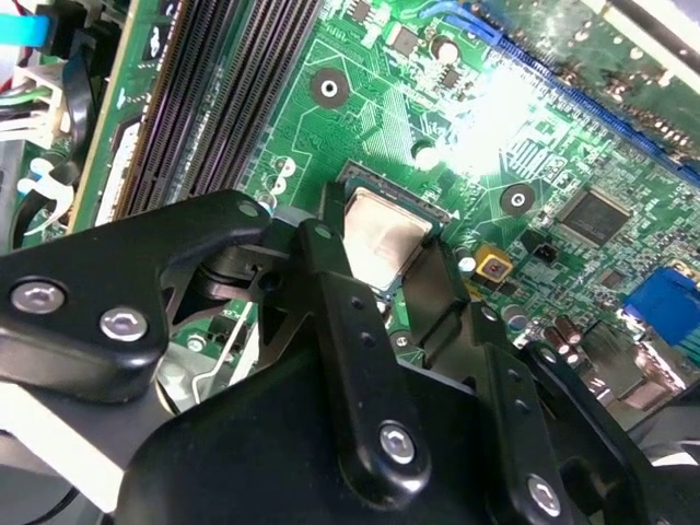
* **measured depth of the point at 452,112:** 13.9 cm
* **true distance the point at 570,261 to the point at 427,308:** 7.0 cm
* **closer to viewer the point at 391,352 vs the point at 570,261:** the point at 391,352
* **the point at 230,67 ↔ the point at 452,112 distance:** 7.0 cm
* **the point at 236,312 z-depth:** 18.0 cm
